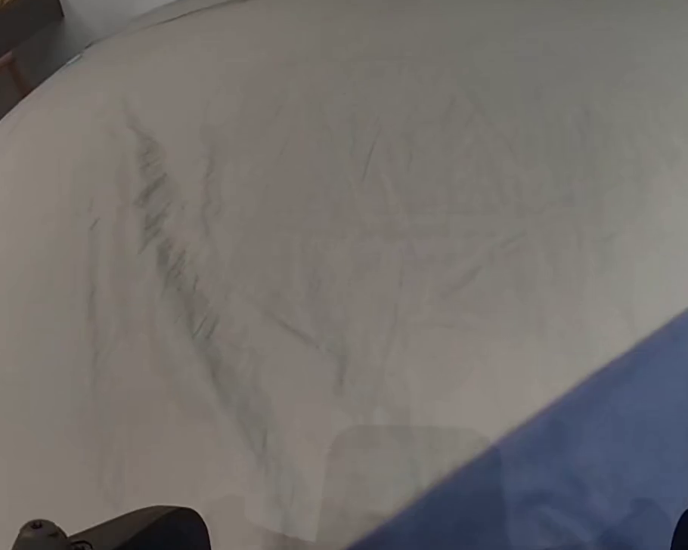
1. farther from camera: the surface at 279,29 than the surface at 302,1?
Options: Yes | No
No
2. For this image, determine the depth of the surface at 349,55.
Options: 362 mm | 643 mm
362 mm
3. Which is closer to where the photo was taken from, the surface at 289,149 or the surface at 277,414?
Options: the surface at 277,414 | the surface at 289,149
the surface at 277,414
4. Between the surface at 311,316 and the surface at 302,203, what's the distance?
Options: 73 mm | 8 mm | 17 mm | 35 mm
73 mm
